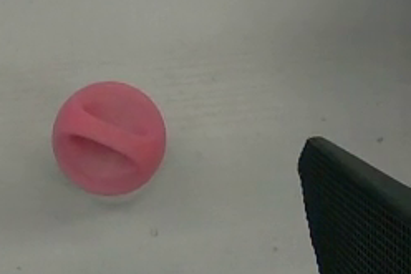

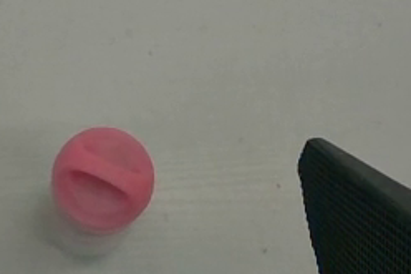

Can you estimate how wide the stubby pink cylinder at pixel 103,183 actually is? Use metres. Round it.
0.04 m
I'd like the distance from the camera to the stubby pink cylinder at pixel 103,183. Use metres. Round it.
0.25 m
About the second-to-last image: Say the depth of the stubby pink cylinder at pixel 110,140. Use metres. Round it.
0.22 m
